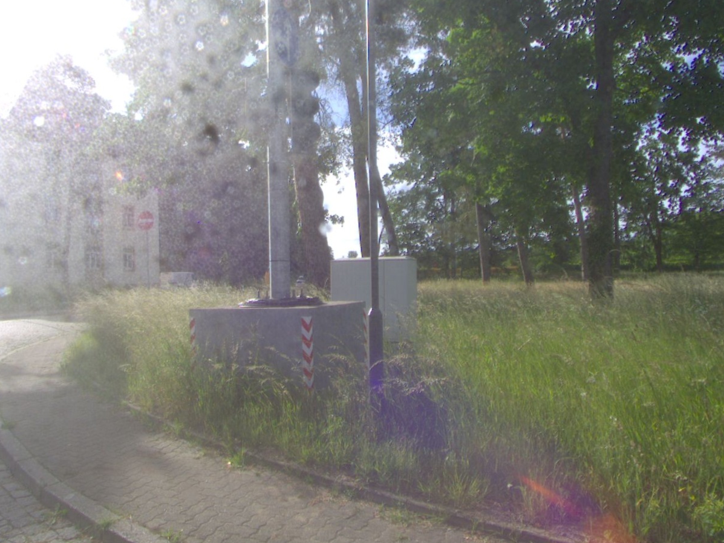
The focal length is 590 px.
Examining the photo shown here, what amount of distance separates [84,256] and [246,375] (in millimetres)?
45123

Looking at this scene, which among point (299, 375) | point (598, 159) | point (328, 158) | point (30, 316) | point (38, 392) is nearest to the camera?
point (299, 375)

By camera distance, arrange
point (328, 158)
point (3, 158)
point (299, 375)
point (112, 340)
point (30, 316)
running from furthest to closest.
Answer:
1. point (3, 158)
2. point (30, 316)
3. point (328, 158)
4. point (112, 340)
5. point (299, 375)

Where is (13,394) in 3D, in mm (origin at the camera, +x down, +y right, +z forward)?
(1561, -4592, 7262)

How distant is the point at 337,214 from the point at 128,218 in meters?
33.0

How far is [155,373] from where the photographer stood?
6049 millimetres

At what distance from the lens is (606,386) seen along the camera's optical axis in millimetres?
4506

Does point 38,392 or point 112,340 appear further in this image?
point 112,340

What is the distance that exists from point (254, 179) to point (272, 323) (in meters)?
14.5

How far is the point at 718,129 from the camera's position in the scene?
52.4 feet

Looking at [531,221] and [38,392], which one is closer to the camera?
[38,392]

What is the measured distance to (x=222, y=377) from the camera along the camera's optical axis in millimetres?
5674

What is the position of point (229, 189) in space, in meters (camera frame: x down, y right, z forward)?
(-2.67, -4.49, 19.71)

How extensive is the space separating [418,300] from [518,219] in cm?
1030

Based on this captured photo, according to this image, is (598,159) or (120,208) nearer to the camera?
(598,159)

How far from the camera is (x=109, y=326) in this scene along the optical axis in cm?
895

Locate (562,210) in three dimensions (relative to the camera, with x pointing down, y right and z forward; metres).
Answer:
(-1.74, 5.83, 18.60)

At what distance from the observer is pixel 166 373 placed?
6036mm

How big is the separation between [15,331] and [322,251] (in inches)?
416

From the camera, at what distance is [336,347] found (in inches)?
231

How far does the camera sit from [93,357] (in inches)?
343

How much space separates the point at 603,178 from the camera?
16.7 m

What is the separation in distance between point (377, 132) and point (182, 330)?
3242 millimetres
